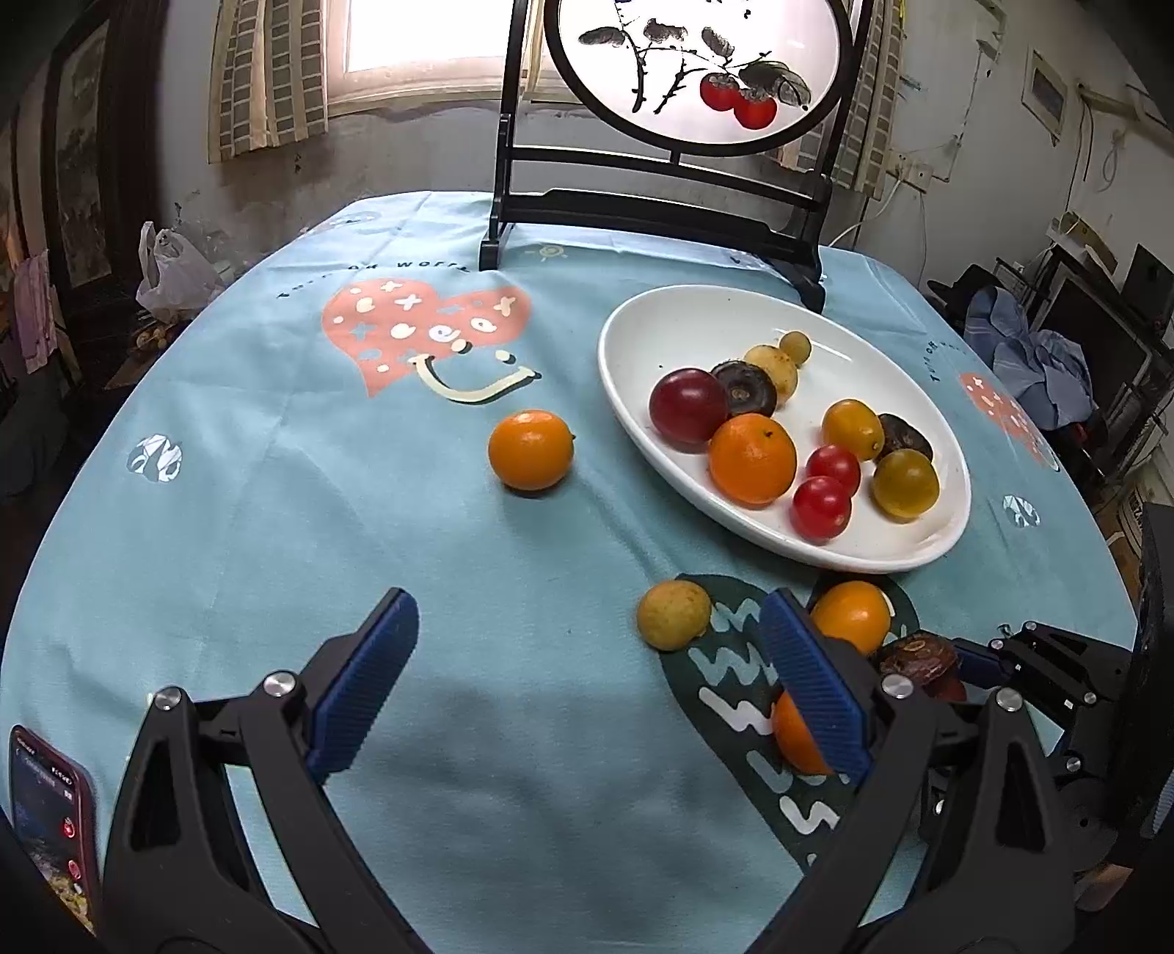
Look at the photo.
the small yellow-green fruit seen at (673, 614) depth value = 15.6 cm
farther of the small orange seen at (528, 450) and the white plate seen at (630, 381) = the white plate
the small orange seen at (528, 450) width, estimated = 3.9 cm
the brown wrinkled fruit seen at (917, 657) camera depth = 14.0 cm
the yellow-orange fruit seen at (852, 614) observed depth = 15.3 cm
